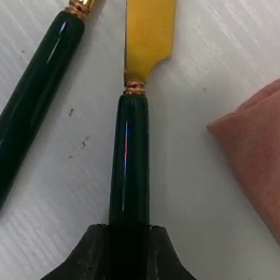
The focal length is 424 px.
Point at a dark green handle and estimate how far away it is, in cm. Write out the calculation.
Location: (19, 121)
Edges: (2, 111), (38, 128)
Apparent size = √((38 - 2)² + (128 - 111)²) = 40 px
True size ≈ 1.3 cm
Depth = focal length × true size / apparent size = 424 × 1.3 / 40 = 13.8 cm
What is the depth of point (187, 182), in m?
0.152
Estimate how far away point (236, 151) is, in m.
0.143
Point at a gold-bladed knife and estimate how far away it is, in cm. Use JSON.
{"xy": [132, 164], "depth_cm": 14.0}
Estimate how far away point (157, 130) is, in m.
0.150
